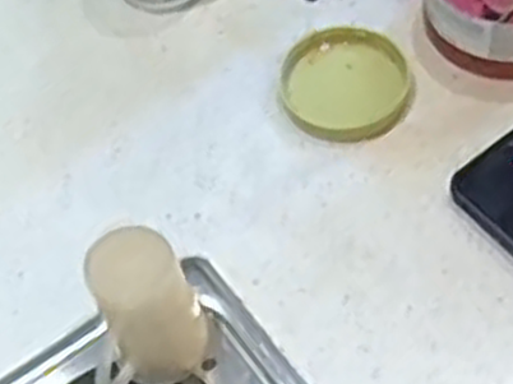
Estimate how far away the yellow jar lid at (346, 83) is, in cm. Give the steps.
Edge pixels: (279, 83), (413, 83)
Real size ≈ 8.5 cm
Size in pixels = 413 - 279 = 134 px
Focal length ≈ 1000 px
Distance = focal length · real size / size in pixels = 1000 · 8.5 / 134 = 63.4 cm
